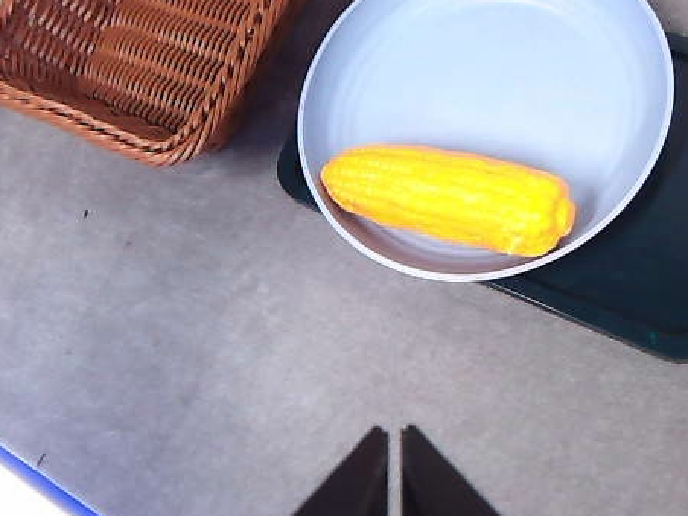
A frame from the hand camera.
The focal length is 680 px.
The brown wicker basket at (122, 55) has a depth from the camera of 48.7 cm.
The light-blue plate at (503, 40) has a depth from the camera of 39.6 cm.
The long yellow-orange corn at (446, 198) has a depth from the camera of 33.0 cm.
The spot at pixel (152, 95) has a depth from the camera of 46.5 cm.
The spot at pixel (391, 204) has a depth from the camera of 34.7 cm.
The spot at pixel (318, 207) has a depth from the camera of 40.4 cm.
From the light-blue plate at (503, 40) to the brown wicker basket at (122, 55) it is 25.9 cm.
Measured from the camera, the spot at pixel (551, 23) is 38.8 cm away.
